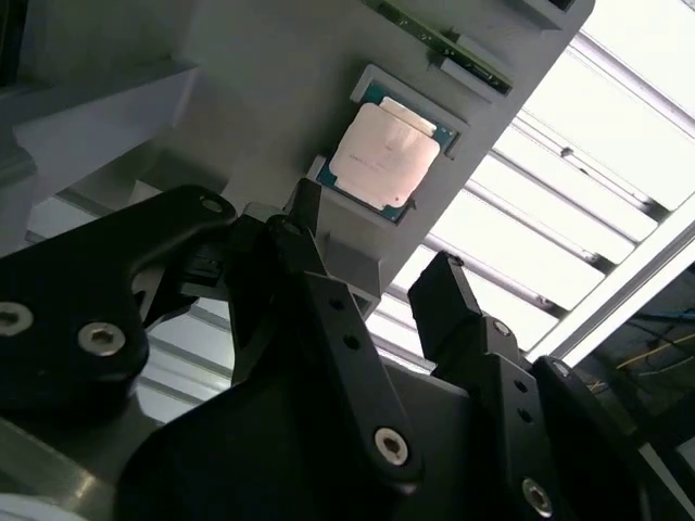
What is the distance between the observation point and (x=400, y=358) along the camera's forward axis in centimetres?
29.3

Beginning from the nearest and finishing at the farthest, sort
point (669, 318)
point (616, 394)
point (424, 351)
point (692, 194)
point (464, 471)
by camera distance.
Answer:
point (464, 471) → point (424, 351) → point (692, 194) → point (669, 318) → point (616, 394)

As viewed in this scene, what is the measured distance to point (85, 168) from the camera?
0.450 ft

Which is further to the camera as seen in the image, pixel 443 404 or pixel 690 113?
pixel 690 113

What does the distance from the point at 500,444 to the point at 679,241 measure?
24.0cm

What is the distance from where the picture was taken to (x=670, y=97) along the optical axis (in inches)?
8.18

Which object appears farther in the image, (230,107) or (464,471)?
(230,107)

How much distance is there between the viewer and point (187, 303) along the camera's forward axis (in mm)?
100

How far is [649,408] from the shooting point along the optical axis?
4.634ft

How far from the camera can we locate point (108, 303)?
6.8cm

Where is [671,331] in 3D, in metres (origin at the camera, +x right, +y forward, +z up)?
(0.961, 1.253, -0.216)

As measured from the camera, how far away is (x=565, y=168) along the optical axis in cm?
22.6

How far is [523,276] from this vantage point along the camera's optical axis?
0.258 meters

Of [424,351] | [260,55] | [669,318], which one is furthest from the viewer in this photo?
[669,318]

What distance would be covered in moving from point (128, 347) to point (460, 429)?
0.195 feet

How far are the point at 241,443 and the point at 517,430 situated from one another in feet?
0.161

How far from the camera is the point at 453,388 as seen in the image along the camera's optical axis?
0.297ft

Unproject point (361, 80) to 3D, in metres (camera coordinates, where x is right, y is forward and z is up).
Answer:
(0.007, 0.189, 0.078)

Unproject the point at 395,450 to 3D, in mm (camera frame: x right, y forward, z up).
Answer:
(7, 62, -28)

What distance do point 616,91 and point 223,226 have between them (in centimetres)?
20.5

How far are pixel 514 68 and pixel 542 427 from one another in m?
0.168

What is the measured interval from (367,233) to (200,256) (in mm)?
146

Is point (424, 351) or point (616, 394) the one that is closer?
point (424, 351)
